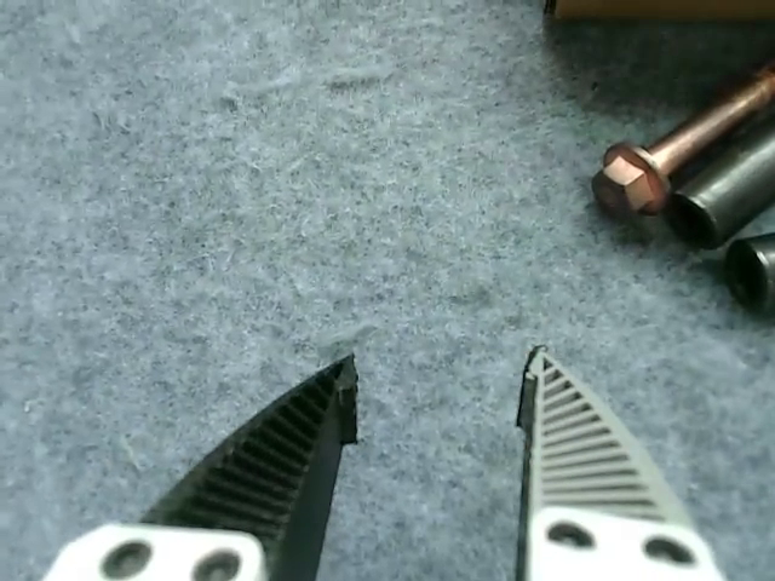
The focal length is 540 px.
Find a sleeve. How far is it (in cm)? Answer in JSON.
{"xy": [733, 193], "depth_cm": 12.8}
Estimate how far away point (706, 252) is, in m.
0.142
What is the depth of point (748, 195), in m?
0.128
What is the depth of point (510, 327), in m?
0.146
